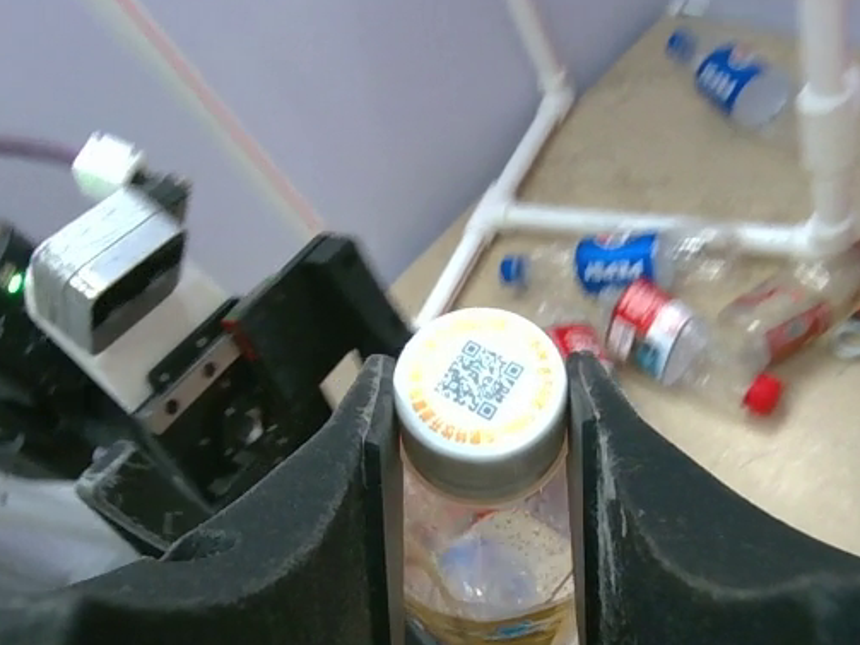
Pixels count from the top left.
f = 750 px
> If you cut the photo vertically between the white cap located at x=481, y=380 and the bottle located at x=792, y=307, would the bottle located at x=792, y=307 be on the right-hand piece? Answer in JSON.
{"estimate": "yes"}
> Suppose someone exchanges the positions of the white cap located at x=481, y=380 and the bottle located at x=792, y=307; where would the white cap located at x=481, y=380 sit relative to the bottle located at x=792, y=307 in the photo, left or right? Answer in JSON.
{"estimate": "right"}
